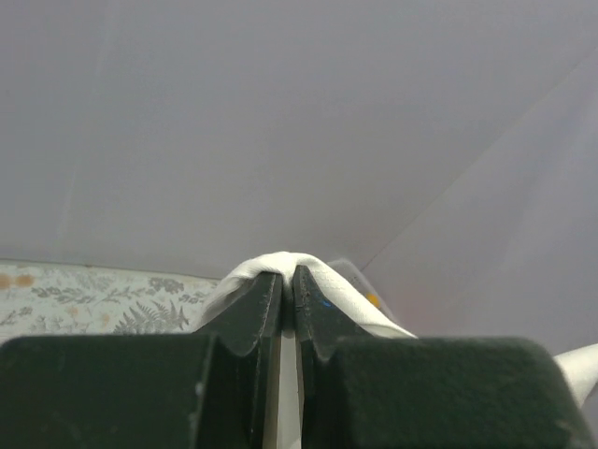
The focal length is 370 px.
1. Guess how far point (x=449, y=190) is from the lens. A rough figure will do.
95 cm.
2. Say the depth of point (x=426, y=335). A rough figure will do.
94 cm.
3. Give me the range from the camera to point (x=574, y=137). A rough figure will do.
73 cm.
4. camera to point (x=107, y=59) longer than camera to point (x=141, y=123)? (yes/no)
No.
